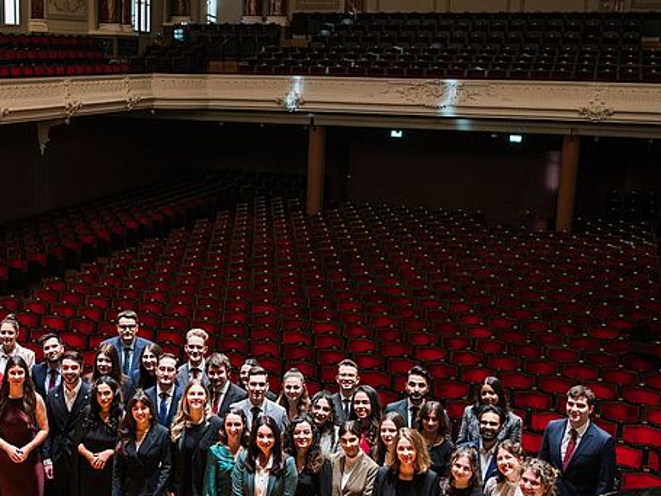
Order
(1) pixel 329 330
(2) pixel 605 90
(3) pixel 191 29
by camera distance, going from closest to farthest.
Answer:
(1) pixel 329 330, (2) pixel 605 90, (3) pixel 191 29

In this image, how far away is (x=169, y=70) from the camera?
63.1 ft

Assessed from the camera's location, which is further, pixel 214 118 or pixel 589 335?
pixel 214 118

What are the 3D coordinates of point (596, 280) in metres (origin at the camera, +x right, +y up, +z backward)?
(3.22, -0.41, -12.62)

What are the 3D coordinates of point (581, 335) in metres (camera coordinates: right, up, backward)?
(2.45, -0.87, -10.10)

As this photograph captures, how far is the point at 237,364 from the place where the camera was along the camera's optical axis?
878 centimetres

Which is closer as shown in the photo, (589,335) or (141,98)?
(589,335)

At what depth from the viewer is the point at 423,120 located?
18.7m

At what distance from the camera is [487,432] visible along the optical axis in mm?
5430

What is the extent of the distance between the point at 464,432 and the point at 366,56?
14.5 m

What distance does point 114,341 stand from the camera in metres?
6.70

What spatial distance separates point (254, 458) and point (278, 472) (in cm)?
16

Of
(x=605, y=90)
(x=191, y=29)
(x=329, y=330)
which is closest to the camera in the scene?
(x=329, y=330)

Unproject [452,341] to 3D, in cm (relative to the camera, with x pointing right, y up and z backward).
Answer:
(112, -87, -935)

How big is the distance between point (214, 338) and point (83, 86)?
28.2 feet

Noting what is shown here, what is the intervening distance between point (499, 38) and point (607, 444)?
16.5 m

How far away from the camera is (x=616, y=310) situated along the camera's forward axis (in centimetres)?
1127

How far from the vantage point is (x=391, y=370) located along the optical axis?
346 inches

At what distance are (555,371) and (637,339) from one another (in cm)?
199

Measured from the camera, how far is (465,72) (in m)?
18.1

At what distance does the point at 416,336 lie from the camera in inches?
379

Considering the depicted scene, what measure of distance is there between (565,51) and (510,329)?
10.9 metres

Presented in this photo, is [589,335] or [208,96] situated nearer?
[589,335]
